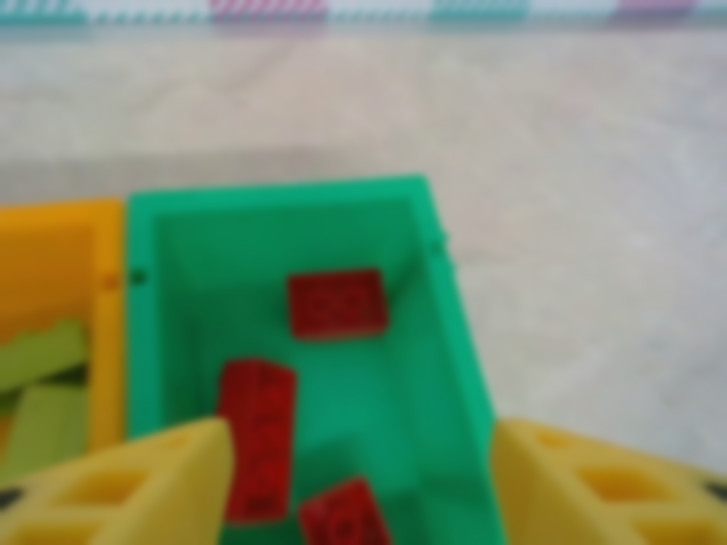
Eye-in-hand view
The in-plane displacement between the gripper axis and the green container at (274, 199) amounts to 3.3 cm left and 2.1 cm up.
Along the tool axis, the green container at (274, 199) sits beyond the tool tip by 10.4 cm.
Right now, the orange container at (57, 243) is 14.5 cm from the gripper tips.
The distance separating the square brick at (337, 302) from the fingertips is 13.0 cm.
